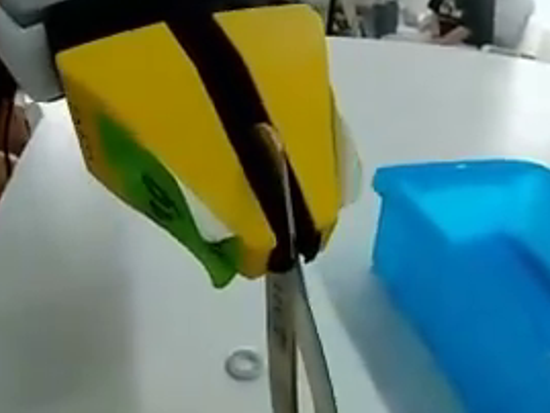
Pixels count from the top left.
1. How far is pixel (x=219, y=146) from me, looking through this camera (m)?
0.065
2. Which is closest to the camera between pixel (x=60, y=152) and pixel (x=97, y=164)?
pixel (x=97, y=164)
3. distance camera pixel (x=456, y=328)
[m]
0.151
4. Which is further into the scene, pixel (x=227, y=393) or pixel (x=534, y=270)?
pixel (x=534, y=270)
5. What's the z-distance of pixel (x=54, y=385) from the camera (m)?
0.152
6. Measure pixel (x=534, y=270) to pixel (x=219, y=146), straight line. [m]
0.224
